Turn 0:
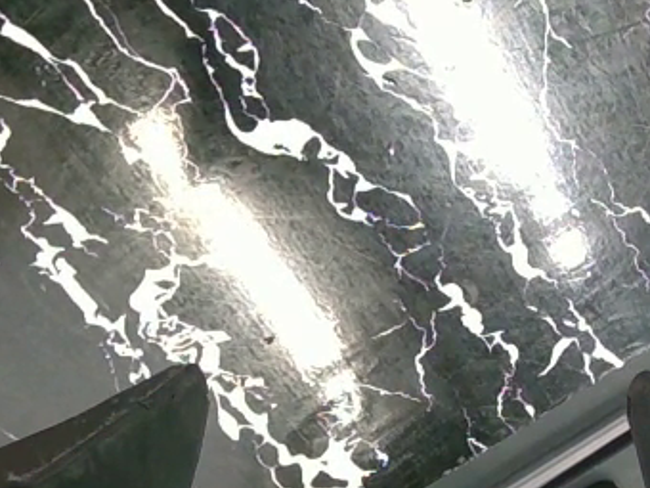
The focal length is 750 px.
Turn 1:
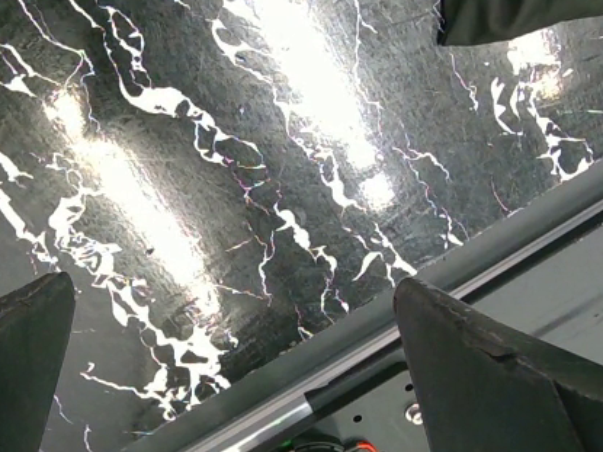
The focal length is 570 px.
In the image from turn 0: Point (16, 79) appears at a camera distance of 284 millimeters.
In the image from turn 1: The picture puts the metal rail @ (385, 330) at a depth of 394 millimeters.
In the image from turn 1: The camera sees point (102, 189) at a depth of 298 millimeters.
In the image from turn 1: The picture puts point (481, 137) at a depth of 346 millimeters.
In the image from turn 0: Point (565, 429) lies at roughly 363 millimeters from the camera.
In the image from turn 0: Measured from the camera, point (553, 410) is 353 millimeters away.
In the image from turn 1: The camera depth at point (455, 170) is 350 millimeters.
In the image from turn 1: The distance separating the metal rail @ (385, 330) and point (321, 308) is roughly 59 millimeters.
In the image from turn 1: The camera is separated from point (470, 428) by 109 millimeters.
